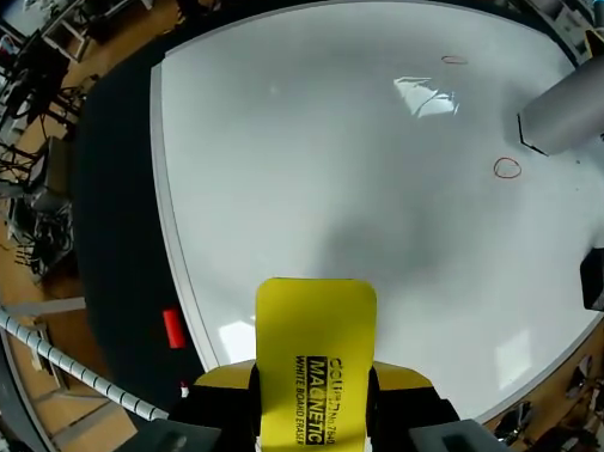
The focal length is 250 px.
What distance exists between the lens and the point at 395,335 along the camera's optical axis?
0.191 meters

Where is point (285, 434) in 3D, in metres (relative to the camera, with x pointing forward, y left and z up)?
(0.079, 0.008, -0.086)

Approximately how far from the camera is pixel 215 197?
8.78 inches

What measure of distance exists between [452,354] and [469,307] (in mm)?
47

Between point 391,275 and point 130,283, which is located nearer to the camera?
point 391,275

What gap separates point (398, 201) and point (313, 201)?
2.92 inches

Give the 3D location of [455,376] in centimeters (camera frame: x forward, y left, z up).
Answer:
(17.8, -14.8, -14.1)

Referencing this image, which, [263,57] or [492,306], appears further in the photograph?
[263,57]

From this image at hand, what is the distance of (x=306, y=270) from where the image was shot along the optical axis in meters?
0.206

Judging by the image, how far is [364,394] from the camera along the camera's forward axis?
82 millimetres

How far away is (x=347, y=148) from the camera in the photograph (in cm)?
22.0

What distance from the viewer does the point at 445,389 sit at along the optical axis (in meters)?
0.177

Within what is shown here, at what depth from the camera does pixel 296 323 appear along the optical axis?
8.9 cm

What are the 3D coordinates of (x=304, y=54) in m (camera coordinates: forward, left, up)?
(0.244, 0.000, 0.200)

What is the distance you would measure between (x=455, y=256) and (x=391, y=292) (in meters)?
0.070

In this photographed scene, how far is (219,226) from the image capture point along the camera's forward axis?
218 mm

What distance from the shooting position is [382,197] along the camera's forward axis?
210 mm

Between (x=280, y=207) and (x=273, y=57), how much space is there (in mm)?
185

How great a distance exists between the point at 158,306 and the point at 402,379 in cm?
23.1

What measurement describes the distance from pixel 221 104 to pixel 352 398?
277 mm

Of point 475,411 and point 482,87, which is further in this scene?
point 482,87
